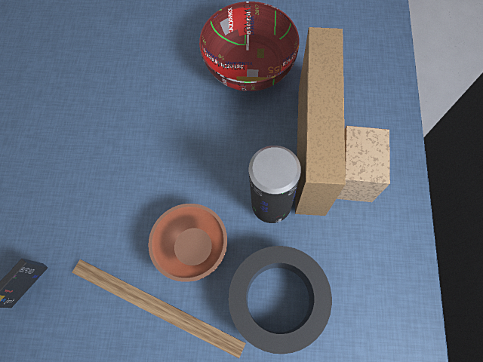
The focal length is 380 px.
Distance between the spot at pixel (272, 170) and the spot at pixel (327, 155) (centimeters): 6.1 cm
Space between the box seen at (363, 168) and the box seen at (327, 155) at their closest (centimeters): 1.0 cm
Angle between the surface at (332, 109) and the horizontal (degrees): 0 deg
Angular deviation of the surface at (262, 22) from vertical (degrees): 28 deg
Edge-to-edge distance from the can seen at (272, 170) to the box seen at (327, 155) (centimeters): 0.5 cm
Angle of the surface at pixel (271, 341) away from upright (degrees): 90 deg
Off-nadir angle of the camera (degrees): 20 deg
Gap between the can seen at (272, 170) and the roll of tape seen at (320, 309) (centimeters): 3.7 cm
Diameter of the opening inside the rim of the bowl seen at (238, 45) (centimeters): 13.5 cm
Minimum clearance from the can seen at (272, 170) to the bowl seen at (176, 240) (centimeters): 4.3 cm
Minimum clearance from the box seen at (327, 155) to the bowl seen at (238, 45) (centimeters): 1.2 cm
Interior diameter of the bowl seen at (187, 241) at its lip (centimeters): 8.6 cm
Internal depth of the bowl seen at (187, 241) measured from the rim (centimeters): 3.6 cm
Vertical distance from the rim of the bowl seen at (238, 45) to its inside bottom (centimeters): 5.2 cm
